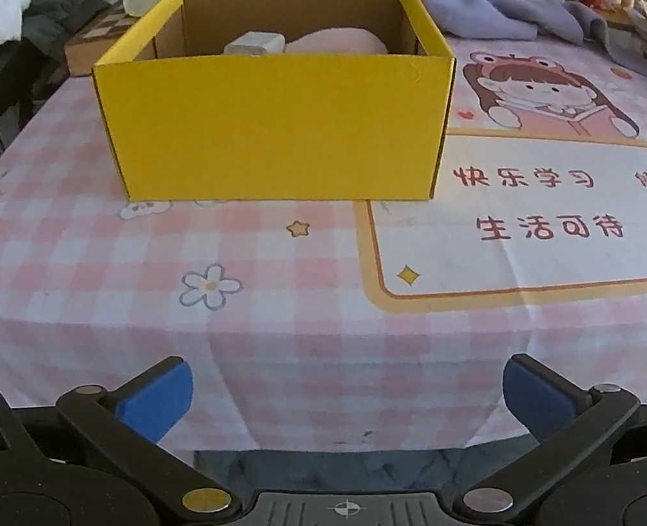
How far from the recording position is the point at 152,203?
0.353 meters

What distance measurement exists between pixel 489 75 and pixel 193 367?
0.470 m

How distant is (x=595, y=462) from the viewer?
2.71 inches

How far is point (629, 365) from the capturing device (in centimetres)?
30.5

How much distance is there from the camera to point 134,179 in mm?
338

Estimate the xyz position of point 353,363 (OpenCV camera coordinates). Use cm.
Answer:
(1.8, 6.1, 28.9)

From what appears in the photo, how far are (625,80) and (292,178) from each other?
548 millimetres

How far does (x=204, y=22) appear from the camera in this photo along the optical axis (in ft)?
1.446

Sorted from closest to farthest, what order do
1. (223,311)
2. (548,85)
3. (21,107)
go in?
(223,311), (548,85), (21,107)

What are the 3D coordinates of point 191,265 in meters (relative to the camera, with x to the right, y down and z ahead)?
(-0.088, 0.002, 0.310)

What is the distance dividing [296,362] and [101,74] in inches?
8.80

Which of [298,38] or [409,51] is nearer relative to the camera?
[409,51]

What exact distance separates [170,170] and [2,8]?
50.9 centimetres

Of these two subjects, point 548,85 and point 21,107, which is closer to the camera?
point 548,85

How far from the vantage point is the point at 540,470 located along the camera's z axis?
0.212 ft

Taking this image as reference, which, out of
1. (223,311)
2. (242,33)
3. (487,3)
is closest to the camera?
(223,311)

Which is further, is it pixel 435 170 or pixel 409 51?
pixel 409 51

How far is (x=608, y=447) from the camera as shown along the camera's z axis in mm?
71

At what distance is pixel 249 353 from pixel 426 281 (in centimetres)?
12.0

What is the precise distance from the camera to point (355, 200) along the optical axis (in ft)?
1.166

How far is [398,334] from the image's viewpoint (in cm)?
27.7

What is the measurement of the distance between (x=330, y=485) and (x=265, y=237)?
2.189 ft

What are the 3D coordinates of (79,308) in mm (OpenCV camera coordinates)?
(-159, 31, 283)
